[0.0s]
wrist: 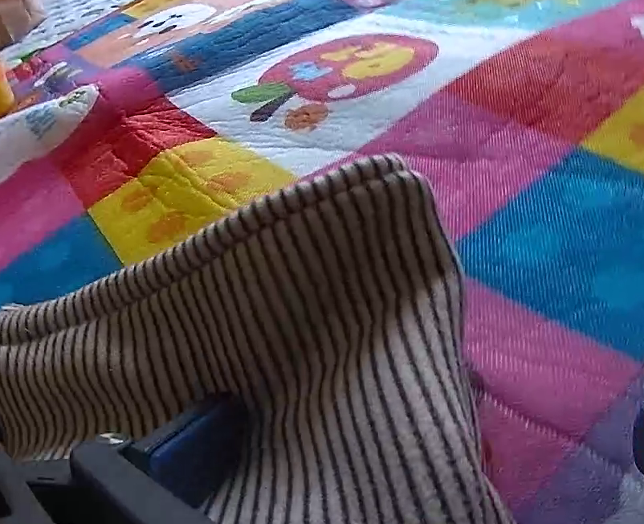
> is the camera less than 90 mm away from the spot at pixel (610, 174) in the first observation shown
no
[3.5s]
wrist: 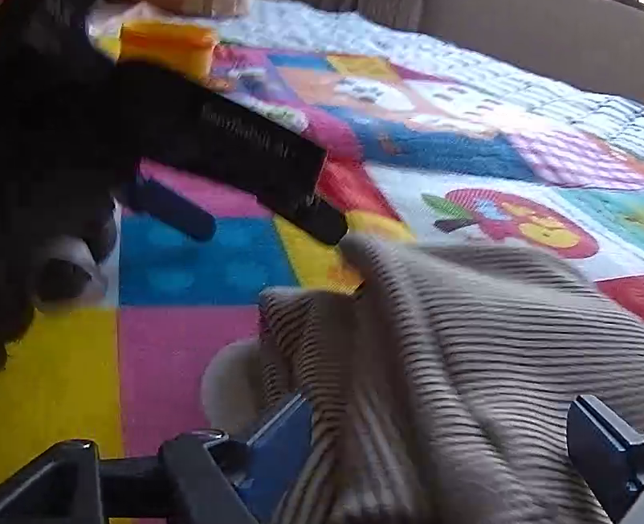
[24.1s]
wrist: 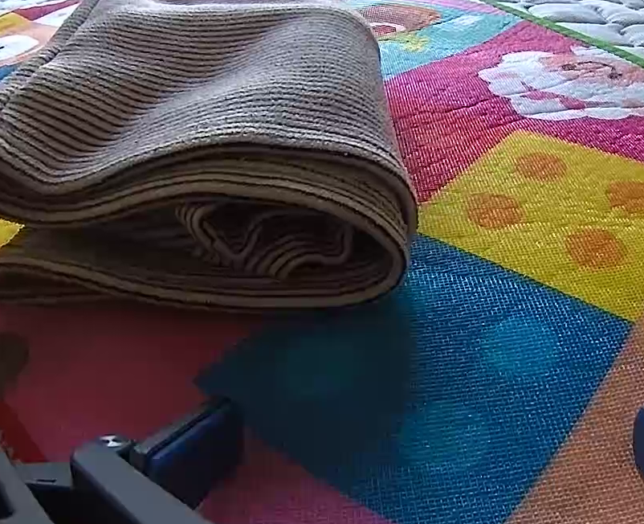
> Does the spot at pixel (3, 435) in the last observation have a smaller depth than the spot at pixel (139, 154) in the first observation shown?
yes
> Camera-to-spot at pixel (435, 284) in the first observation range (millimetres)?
about 128 mm
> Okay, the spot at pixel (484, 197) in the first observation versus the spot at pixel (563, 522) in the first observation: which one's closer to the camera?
the spot at pixel (563, 522) in the first observation
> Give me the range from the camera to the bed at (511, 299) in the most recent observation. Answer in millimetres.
about 172 mm
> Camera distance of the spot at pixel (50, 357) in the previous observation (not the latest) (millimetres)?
about 232 mm
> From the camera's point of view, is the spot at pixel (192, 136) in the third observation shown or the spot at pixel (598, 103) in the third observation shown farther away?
the spot at pixel (598, 103) in the third observation shown
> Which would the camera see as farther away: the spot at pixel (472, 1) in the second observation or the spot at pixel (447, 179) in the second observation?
the spot at pixel (472, 1) in the second observation
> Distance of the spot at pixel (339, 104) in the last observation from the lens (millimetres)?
about 179 mm
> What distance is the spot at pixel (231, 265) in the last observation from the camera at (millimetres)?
about 177 mm
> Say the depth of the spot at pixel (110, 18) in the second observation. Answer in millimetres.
about 931 mm
